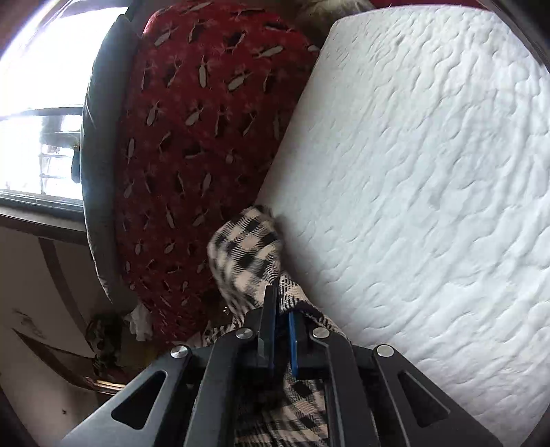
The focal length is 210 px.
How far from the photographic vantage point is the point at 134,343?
0.862m

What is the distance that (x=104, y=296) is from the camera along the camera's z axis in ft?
2.613
